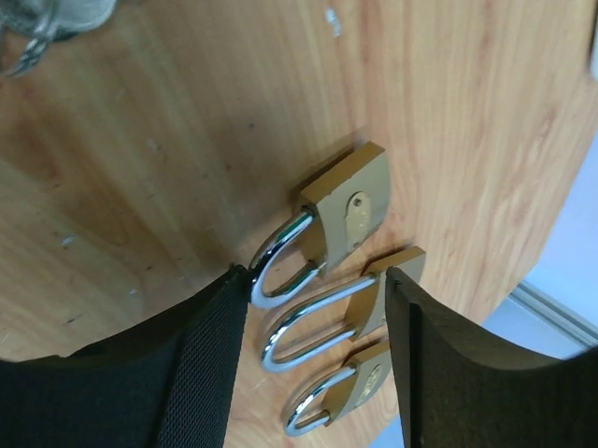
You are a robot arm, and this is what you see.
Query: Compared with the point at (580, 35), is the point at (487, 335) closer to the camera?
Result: Yes.
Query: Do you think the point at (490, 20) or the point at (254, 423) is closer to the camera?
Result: The point at (490, 20).
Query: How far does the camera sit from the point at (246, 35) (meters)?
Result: Approximately 0.108m.
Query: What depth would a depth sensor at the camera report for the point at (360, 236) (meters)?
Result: Approximately 0.171m.
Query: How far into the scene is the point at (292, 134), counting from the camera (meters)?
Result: Approximately 0.138m.
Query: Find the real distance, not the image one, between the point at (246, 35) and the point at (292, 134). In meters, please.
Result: Approximately 0.038m.
